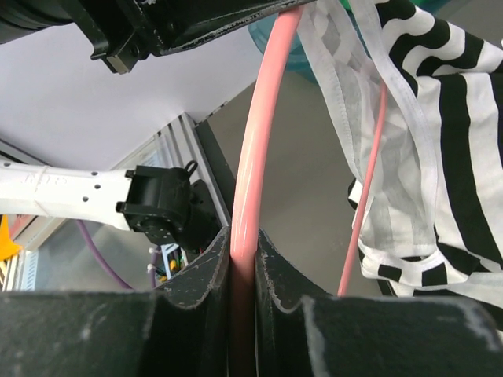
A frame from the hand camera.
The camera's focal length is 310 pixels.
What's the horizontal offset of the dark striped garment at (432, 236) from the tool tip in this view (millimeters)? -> 160 right
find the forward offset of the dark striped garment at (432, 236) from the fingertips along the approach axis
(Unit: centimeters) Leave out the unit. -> 5.9
